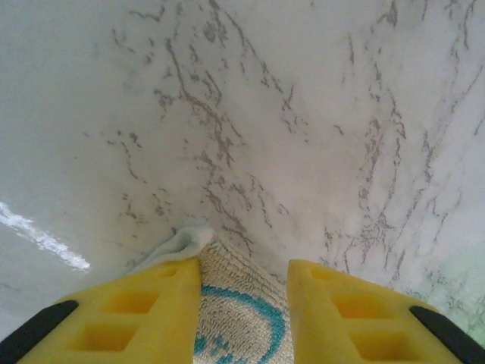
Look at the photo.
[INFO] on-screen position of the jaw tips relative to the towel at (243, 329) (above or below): above
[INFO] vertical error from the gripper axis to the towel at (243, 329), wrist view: down by 0.031 m
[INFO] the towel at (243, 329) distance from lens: 0.112 m
